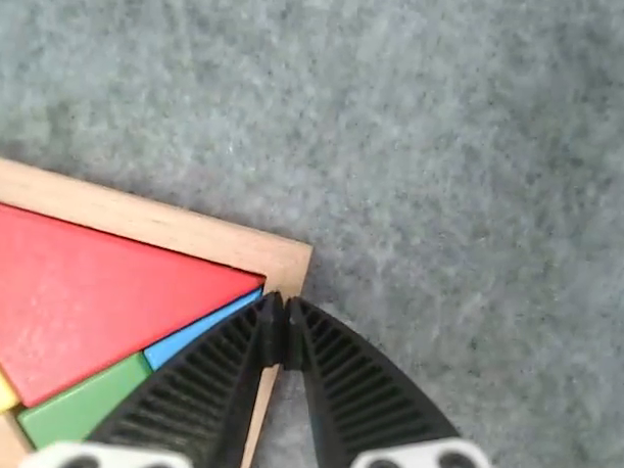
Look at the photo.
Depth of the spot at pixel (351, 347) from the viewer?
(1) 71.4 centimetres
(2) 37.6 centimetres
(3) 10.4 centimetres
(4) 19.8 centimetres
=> 3
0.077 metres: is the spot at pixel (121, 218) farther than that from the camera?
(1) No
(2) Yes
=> 2
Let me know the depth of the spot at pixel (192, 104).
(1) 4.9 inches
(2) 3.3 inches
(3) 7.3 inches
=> 1
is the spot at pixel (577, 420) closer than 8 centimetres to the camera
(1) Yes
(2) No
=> 2
